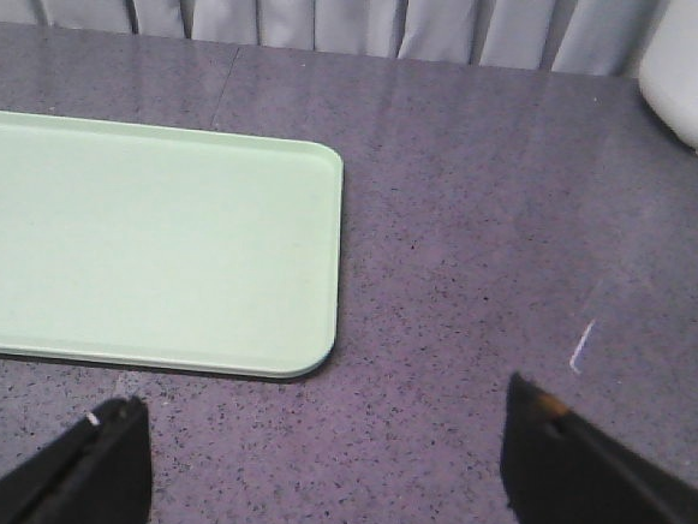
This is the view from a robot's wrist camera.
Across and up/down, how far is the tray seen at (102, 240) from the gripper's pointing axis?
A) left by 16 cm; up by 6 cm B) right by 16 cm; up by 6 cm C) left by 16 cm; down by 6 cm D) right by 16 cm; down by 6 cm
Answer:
C)
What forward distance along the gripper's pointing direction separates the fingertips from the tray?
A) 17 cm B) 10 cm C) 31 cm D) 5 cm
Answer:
C)
